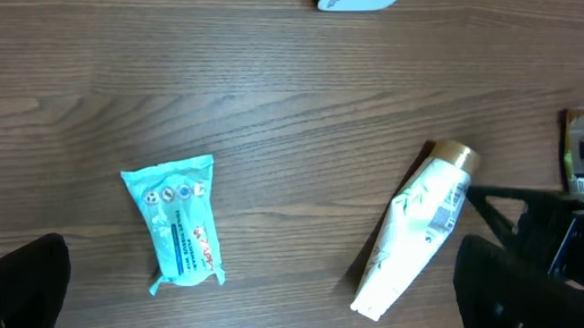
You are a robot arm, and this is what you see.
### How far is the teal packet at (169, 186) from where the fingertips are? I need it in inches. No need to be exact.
11 in

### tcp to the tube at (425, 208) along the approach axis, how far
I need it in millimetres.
240 mm

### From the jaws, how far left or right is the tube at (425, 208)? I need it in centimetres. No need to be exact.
18 cm right

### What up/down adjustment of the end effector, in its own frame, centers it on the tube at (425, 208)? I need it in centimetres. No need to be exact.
18 cm down

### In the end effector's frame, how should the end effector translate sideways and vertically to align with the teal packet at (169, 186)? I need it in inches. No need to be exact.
3 in left / 5 in down

